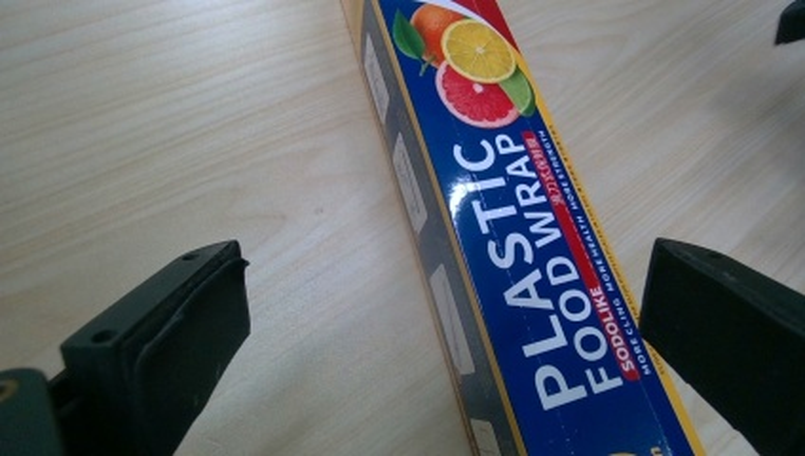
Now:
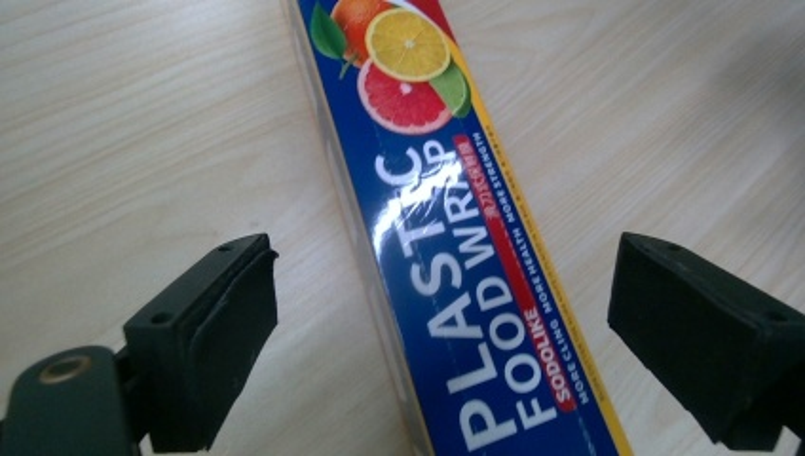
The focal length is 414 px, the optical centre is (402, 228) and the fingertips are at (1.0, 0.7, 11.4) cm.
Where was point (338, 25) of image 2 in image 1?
[417, 30]
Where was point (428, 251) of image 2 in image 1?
[502, 230]
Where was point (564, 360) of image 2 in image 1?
[627, 334]
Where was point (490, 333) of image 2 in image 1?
[560, 306]
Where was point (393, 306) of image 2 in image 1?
[473, 277]
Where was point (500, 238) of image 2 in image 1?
[565, 223]
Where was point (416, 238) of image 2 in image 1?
[492, 218]
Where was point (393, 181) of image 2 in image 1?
[470, 167]
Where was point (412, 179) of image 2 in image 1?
[487, 166]
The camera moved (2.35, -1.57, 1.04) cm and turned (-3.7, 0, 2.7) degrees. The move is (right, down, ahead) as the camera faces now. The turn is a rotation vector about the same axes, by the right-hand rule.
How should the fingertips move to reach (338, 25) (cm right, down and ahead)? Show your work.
In image 1: (417, 30)
Lens distortion: small
Corrected for the turn = (417, 30) rotated by (3.7, 0, -2.7) degrees = (407, -4)
Parallax in x = 407 − 338 = 69 px
Pixels from centre = 407 − 402 = 5 px
Depth = (focal length × move right − pixels from centre × move ahead) ÷ parallax = (414 × 2.35 − 5 × 1.04) ÷ 69 = (972.9 − 5.2) ÷ 69 = 967.7 ÷ 69 = 14.0 cm
Right of the camera = (x − centre x) × depth ÷ focal length = (338 − 402) × 14.0 ÷ 414 = -2.2 cm
Down from the camera = (y − centre y) × depth ÷ focal length = (25 − 228) × 14.0 ÷ 414 = -6.9 cm
Offset = (right, down, depth) − fingertips = (-2.2, -6.9, 14.0) − (1.0, 0.7, 11.4) = (-3.2, -7.6, 2.6) cm
Is that point where the fingertips would close? no
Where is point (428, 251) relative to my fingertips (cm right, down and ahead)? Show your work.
In image 1: (502, 230)
Lens distortion: small
Corrected for the turn = (502, 230) rotated by (3.7, 0, -2.7) degrees = (502, 199)
Parallax in x = 502 − 428 = 74 px
Pixels from centre = 502 − 402 = 100 px
Depth = (focal length × move right − pixels from centre × move ahead) ÷ parallax = (414 × 2.35 − 100 × 1.04) ÷ 74 = (972.9 − 104) ÷ 74 = 868.9 ÷ 74 = 11.7 cm
Right of the camera = (x − centre x) × depth ÷ focal length = (428 − 402) × 11.7 ÷ 414 = 0.7 cm
Down from the camera = (y − centre y) × depth ÷ focal length = (251 − 228) × 11.7 ÷ 414 = 0.6 cm
Offset = (right, down, depth) − fingertips = (0.7, 0.6, 11.7) − (1.0, 0.7, 11.4) = (-0.3, -0.1, 0.3) cm
Is that point where the fingertips would close? yes
